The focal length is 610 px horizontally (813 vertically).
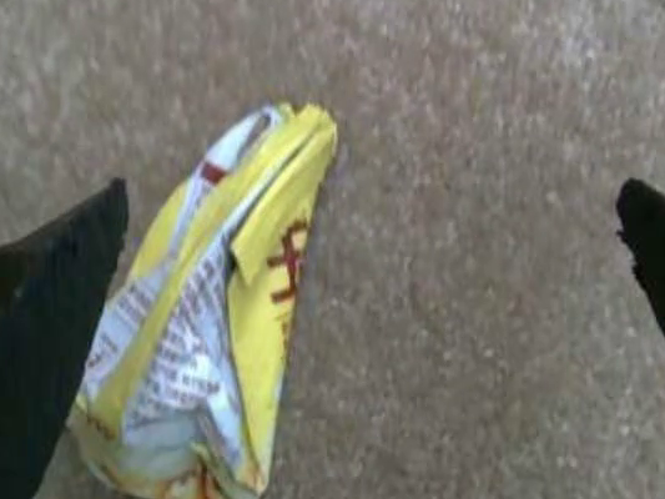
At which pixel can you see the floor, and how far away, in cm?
(540, 8), 21.3 cm

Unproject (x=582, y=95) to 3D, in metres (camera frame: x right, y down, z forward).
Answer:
(0.085, -0.039, 0.203)

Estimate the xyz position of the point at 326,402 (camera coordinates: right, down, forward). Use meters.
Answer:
(-0.002, 0.035, 0.188)

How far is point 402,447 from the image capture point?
0.598ft

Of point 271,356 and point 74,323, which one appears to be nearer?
point 74,323

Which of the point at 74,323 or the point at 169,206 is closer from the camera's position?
the point at 74,323

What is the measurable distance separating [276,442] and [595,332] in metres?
0.100

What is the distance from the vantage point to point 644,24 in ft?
0.677

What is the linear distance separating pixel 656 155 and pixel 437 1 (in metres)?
0.084

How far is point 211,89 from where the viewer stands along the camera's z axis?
21.9cm

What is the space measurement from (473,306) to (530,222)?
0.028m

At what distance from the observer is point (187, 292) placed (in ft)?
0.533

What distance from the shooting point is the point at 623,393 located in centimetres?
17.9

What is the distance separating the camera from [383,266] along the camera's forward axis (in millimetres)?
196

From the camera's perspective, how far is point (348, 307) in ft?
0.636

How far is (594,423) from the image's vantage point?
0.178 m
